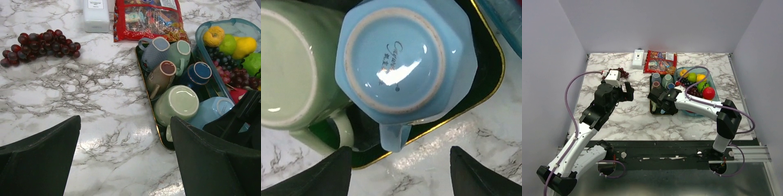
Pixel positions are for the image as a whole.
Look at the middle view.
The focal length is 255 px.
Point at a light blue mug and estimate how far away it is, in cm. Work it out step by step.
Position in the image: (399, 54)
Edge pixels: (350, 98), (466, 15)
Span in pixels = sqrt((466 - 350)^2 + (98 - 15)^2) = 143 px
Real span: about 7.0 cm
Distance from the camera = focal length * real span / span in pixels = 255 * 7.0 / 143 = 12.5 cm
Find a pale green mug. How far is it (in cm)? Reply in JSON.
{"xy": [267, 70], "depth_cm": 15.3}
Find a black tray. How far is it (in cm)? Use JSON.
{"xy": [488, 85], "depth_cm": 20.4}
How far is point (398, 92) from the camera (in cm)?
11.8
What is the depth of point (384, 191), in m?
0.272
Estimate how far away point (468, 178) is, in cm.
10.0
